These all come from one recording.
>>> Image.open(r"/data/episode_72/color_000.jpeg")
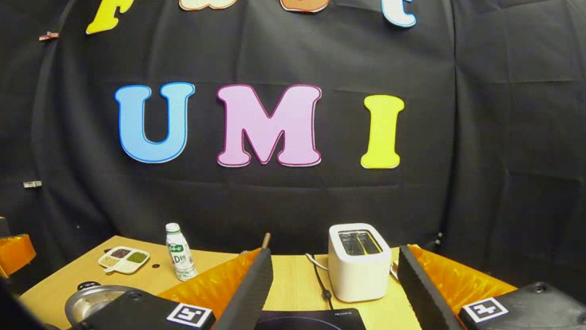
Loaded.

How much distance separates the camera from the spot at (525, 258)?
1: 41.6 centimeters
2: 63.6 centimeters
2
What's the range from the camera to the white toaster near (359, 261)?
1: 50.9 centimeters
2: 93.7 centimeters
1
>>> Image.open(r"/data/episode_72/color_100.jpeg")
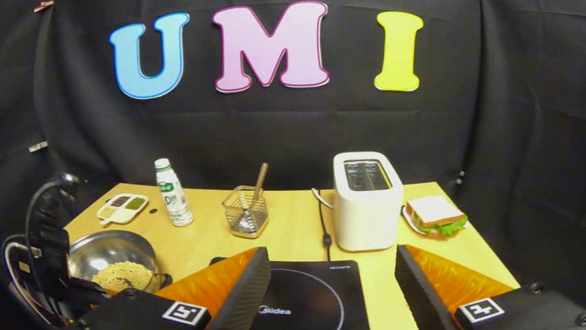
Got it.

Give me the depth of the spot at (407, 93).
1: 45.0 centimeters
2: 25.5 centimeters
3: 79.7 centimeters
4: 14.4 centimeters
3
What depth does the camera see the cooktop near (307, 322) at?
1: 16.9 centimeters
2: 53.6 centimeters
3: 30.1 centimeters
3
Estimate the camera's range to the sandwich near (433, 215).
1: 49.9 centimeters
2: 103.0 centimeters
1
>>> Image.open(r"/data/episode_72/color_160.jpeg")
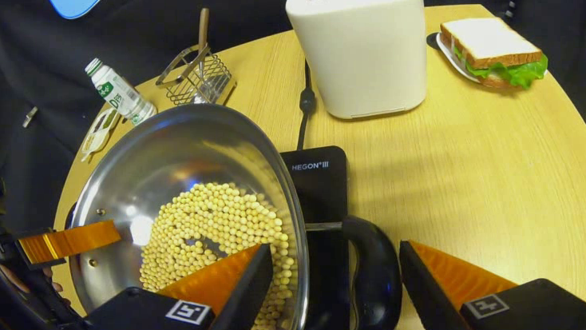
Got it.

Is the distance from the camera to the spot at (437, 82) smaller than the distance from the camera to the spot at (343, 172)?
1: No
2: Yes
1
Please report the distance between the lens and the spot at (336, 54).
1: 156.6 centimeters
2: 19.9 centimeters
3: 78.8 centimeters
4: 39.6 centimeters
2
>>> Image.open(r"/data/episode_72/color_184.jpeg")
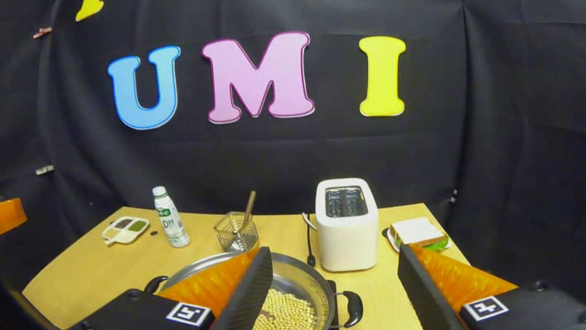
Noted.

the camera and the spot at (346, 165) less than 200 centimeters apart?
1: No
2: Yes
2
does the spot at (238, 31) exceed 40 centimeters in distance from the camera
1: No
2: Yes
2
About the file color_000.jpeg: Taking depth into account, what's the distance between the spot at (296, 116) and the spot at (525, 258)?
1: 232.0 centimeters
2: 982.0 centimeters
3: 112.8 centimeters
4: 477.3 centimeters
3
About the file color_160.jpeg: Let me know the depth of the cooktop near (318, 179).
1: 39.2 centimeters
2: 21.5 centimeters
2
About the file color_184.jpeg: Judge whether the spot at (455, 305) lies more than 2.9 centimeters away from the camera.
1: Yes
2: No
1
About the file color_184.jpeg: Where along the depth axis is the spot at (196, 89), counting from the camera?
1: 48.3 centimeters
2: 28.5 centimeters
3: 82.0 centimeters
3
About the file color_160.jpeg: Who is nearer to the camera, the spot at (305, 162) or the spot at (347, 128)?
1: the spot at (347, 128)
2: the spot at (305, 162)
2
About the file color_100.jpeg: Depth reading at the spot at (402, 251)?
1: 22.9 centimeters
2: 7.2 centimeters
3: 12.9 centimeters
3
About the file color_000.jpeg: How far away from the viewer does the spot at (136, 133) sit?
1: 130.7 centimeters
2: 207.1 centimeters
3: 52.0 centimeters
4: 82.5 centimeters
4
